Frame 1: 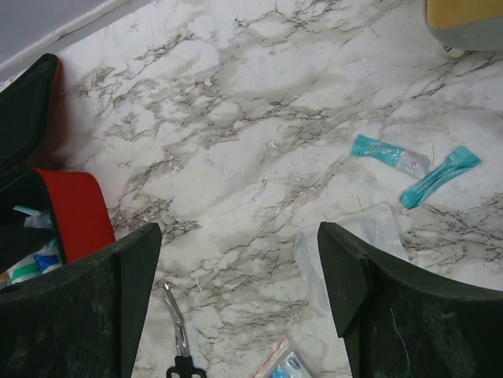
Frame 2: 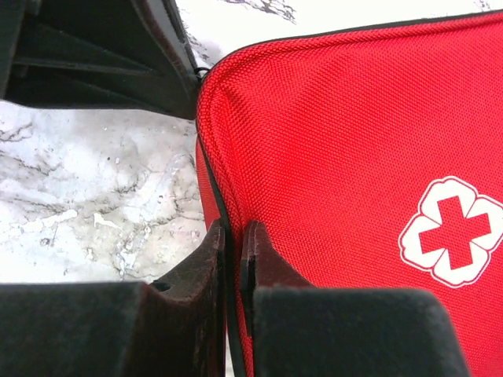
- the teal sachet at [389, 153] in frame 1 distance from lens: 306 mm
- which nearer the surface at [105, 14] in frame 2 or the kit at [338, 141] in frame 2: The surface at [105, 14] in frame 2
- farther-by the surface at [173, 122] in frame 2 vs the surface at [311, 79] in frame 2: 86 mm
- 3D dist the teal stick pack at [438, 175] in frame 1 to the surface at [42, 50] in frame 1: 647 mm
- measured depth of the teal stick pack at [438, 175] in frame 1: 290 mm
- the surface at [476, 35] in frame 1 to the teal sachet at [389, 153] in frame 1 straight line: 116 mm
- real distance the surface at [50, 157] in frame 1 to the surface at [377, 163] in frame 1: 513 mm
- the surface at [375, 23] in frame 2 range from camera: 254 mm
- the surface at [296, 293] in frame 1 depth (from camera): 348 mm
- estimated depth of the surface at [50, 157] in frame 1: 518 mm
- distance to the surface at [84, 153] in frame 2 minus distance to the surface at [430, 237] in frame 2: 43 mm
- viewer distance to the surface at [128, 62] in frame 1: 453 mm
